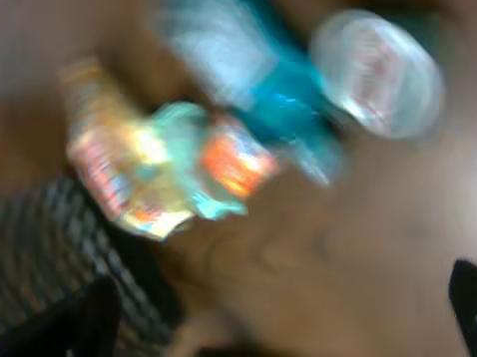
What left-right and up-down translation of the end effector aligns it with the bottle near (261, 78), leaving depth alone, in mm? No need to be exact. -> left 12, up 40
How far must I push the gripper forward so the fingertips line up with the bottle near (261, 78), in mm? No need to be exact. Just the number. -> 158
